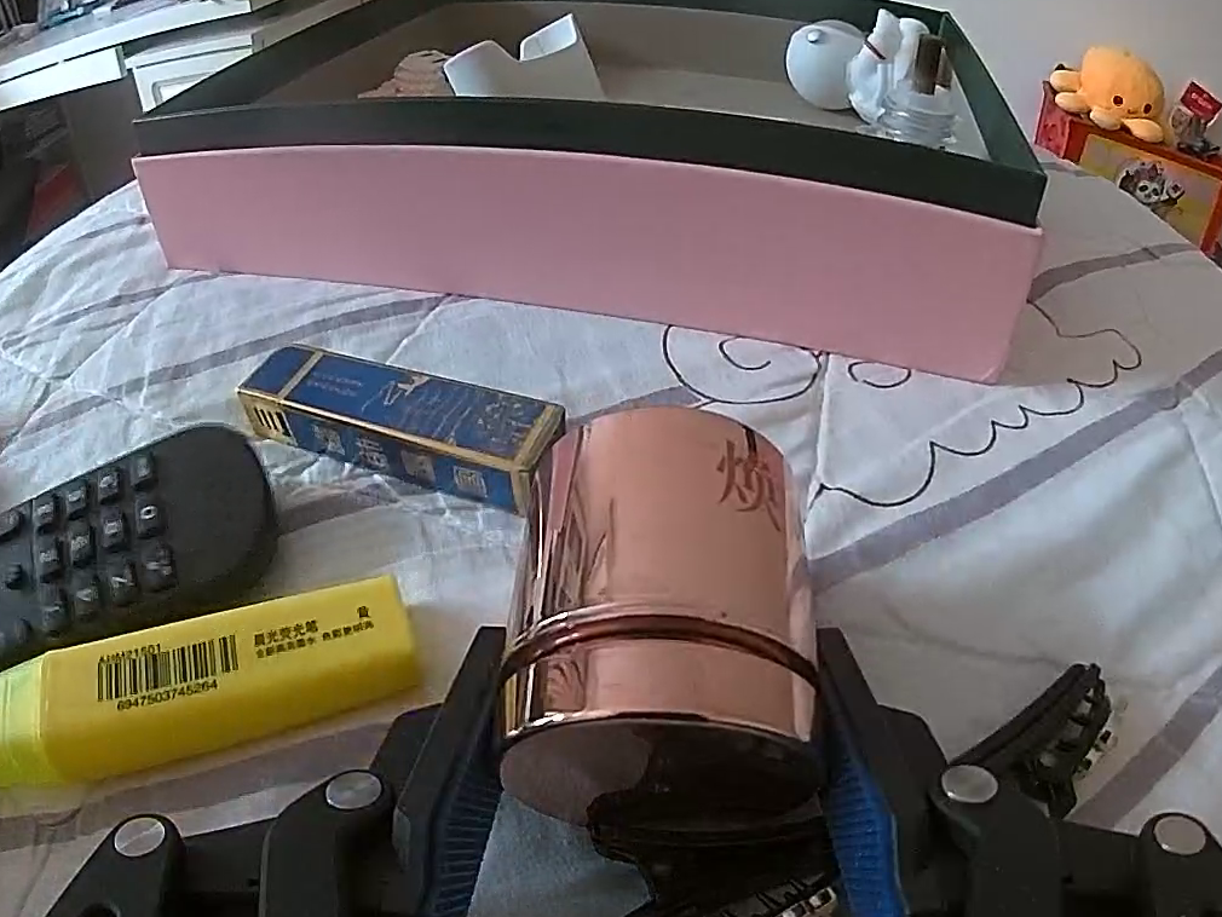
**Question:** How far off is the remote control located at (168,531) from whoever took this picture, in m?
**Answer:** 0.125 m.

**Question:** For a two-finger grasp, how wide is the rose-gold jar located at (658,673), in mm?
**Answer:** 40 mm.

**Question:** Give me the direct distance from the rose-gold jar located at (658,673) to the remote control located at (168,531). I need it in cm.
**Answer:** 10.6 cm.

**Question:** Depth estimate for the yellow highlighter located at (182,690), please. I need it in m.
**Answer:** 0.103 m.

